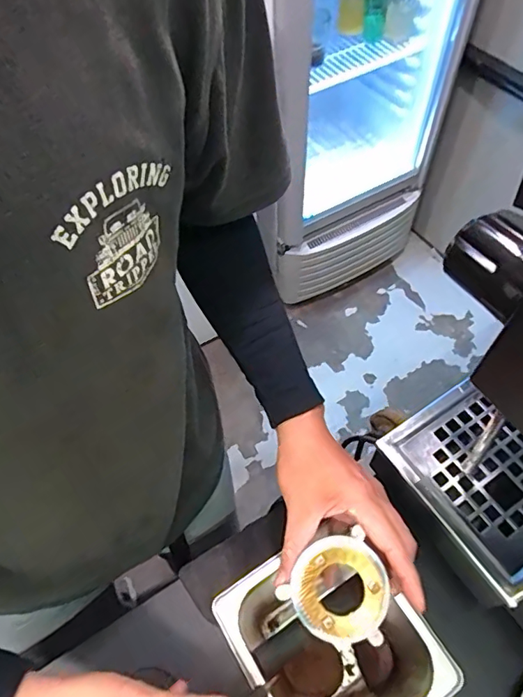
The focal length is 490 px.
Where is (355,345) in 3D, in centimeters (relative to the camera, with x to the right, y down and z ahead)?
(34.1, -1.1, 175.7)

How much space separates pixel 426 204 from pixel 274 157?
5.282 feet

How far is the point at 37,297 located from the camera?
0.752 feet

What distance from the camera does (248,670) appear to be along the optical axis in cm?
43.1

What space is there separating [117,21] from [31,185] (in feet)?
0.25

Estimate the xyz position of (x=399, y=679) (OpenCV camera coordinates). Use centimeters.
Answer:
(14.2, 33.9, 49.8)

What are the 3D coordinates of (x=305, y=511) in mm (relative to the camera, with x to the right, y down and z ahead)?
(36, 134, 401)

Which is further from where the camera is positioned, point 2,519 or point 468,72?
point 468,72

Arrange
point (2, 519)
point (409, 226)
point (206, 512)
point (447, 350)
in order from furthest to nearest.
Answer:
point (409, 226), point (447, 350), point (206, 512), point (2, 519)

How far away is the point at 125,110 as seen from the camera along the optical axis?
219 millimetres

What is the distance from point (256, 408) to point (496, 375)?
1.34 m

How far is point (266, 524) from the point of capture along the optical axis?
509 mm

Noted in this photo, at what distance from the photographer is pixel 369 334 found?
5.826 ft

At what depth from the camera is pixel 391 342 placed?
1.76 m

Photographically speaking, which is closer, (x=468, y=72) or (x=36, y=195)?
(x=36, y=195)

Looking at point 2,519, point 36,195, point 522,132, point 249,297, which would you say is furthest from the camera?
point 522,132

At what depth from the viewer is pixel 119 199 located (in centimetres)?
23.6

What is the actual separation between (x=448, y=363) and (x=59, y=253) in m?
1.67

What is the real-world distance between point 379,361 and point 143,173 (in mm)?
1567

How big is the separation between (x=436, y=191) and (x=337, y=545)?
159.3cm

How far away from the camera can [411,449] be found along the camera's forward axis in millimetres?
449

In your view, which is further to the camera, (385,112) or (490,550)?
(385,112)

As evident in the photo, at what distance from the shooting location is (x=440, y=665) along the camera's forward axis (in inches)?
16.92
